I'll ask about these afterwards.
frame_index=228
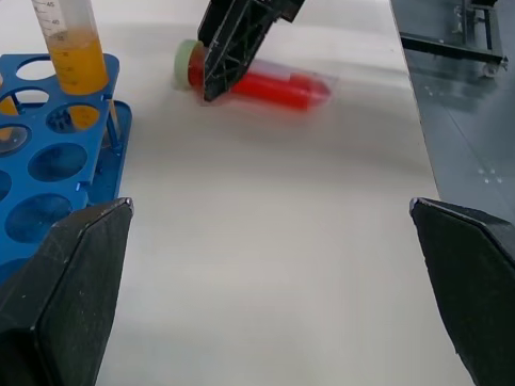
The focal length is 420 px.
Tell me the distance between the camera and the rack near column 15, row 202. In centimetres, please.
17.5 cm
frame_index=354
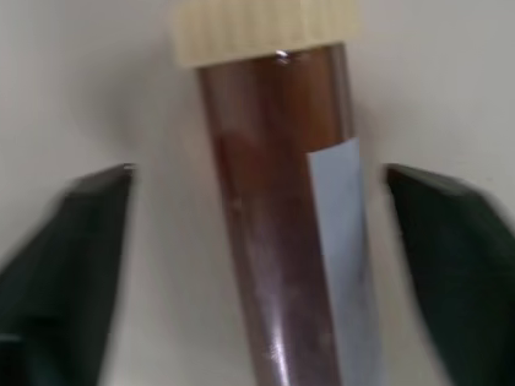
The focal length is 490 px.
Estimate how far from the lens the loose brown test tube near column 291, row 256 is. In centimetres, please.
9.0 cm
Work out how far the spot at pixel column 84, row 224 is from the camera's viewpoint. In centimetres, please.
7.5 cm
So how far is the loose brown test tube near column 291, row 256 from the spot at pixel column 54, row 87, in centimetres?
6.3 cm
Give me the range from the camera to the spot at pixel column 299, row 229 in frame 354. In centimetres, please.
8.8 cm
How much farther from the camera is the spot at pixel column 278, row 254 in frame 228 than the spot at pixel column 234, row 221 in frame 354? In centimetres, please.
13.6 cm
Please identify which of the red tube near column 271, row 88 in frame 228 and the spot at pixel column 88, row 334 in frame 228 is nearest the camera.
the spot at pixel column 88, row 334 in frame 228
